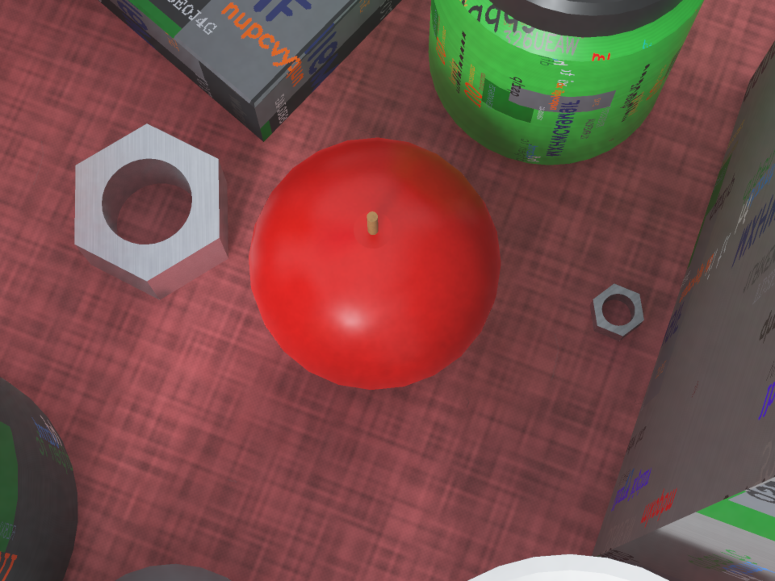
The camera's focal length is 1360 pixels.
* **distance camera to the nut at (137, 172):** 37.5 cm
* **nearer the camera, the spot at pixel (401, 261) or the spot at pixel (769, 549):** the spot at pixel (769, 549)
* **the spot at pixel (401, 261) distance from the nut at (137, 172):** 9.4 cm
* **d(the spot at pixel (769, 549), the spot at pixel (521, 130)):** 15.1 cm
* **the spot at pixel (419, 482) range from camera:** 36.5 cm
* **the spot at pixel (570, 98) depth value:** 33.5 cm
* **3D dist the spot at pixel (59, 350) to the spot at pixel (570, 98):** 15.5 cm
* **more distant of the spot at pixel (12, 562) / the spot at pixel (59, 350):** the spot at pixel (59, 350)
